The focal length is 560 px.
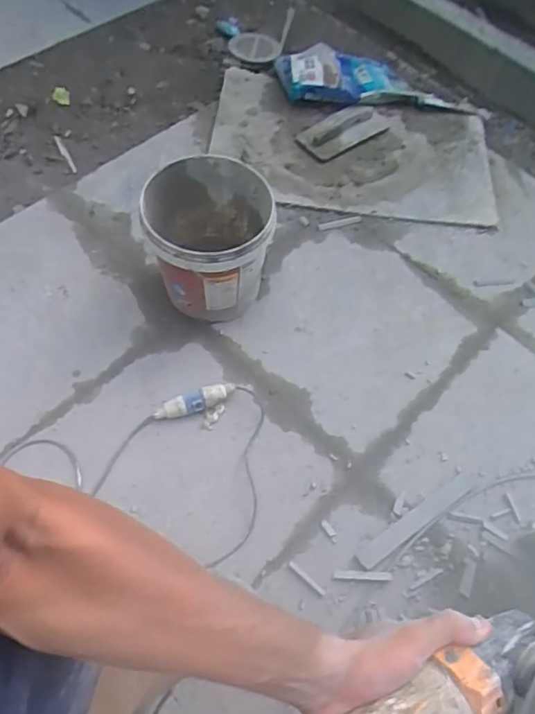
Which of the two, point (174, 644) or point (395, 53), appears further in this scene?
point (395, 53)

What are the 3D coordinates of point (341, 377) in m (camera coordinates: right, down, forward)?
(0.176, 0.049, 1.327)

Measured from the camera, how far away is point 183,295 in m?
1.29

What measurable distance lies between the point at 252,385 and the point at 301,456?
20.3 centimetres

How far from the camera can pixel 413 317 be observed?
4.553ft

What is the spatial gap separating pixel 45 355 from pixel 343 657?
1.18 meters

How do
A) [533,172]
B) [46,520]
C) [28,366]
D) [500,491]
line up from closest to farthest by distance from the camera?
[46,520]
[500,491]
[28,366]
[533,172]

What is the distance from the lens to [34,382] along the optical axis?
1332 millimetres

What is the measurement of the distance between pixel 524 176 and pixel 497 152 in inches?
4.07

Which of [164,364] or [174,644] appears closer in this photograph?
[174,644]

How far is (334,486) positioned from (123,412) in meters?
0.50

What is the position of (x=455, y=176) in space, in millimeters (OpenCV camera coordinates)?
(516, -495, 1527)

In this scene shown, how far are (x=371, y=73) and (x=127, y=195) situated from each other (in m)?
0.75

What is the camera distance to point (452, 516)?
3.909ft

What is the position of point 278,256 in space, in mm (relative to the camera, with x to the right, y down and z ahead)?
(30, -260, 1443)

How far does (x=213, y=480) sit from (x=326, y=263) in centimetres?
61.7

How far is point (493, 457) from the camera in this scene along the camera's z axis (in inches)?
49.40

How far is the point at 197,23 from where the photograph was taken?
5.299 feet

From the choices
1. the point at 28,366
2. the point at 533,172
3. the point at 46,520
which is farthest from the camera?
the point at 533,172

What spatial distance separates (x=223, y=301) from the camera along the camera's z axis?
1.29 meters

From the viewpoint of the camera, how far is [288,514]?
3.925ft

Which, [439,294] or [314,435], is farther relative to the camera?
[439,294]

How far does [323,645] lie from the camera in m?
0.37
